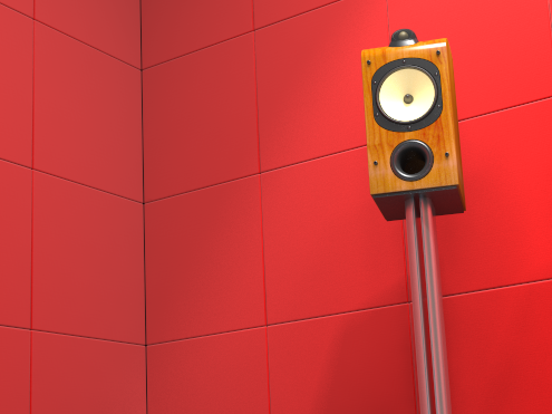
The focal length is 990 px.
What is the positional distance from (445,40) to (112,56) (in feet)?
5.03

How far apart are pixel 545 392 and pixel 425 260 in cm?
58

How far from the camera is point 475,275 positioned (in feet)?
8.88

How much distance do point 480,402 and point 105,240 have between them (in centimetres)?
136

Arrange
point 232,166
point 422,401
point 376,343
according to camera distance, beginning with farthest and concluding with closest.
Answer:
point 232,166 > point 376,343 > point 422,401

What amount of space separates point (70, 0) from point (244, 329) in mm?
1252

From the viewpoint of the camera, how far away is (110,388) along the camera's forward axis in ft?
10.4

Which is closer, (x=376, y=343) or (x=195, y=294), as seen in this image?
(x=376, y=343)

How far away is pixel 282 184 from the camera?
316 centimetres

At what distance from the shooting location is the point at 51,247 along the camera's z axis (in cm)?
309

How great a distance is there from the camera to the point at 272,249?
10.3 ft

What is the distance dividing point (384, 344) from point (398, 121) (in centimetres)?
80

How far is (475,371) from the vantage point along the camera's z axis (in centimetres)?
264

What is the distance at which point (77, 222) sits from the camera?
3204mm

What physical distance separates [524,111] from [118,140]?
4.67ft

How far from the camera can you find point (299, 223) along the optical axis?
10.1 feet

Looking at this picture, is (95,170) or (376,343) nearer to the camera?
(376,343)

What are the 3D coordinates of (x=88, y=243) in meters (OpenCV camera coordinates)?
(-0.60, 0.12, 3.22)

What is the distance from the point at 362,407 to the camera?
9.25 feet

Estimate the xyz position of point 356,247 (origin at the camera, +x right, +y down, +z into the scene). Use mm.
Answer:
(240, 120, 2949)

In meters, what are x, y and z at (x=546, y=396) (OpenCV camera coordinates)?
(0.70, 0.49, 2.52)

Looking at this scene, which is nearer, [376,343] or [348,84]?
[376,343]

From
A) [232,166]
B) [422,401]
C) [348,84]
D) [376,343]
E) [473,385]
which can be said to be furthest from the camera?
[232,166]
